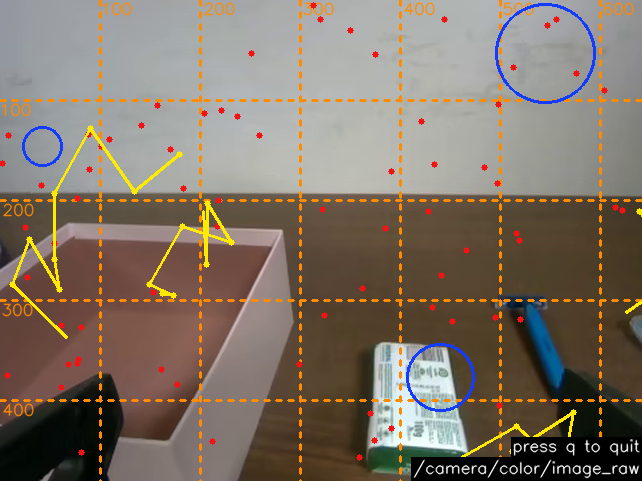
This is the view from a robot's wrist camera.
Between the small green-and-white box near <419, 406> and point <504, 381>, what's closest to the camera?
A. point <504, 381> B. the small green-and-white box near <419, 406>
B.
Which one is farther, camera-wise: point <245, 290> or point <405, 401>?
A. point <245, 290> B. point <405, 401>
A.
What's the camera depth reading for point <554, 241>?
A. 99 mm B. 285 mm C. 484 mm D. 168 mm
C.
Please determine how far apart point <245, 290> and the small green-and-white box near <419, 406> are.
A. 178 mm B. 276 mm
A.
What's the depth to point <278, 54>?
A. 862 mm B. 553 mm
B.
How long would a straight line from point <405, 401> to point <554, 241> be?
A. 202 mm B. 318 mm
B.
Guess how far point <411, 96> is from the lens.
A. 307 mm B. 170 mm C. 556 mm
C.
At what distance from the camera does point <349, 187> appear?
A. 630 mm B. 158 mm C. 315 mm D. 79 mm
A.
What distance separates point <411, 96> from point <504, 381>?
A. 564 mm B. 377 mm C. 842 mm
B.
